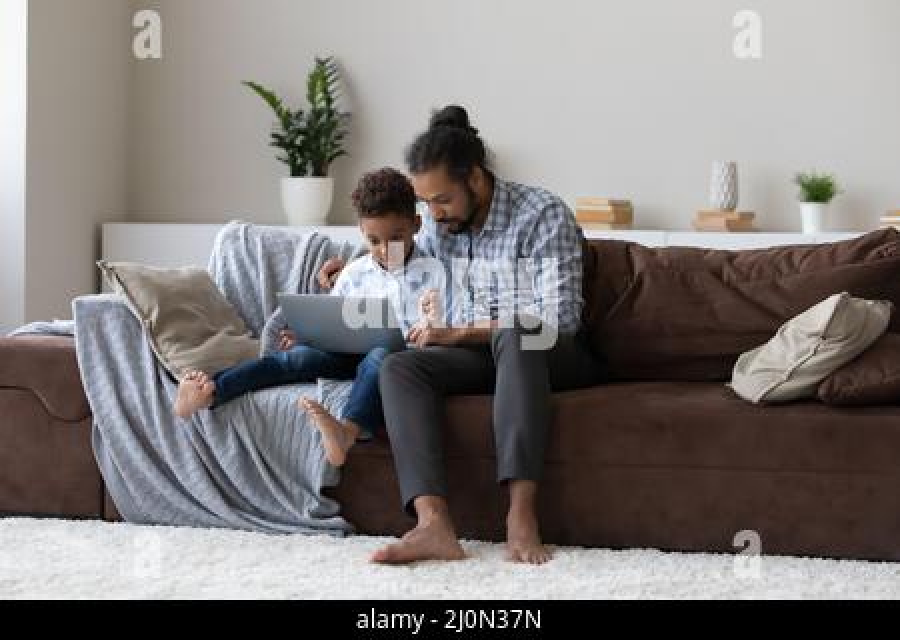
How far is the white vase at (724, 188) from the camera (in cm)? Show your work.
Edges: (724, 160), (723, 211)
True size ≈ 18.7 cm
Apparent size = sqrt((724 - 723)^2 + (211 - 160)^2) = 51 px
Focal length ≈ 1380 px
Depth = focal length * true size / apparent size = 1380 * 18.7 / 51 = 506.0 cm
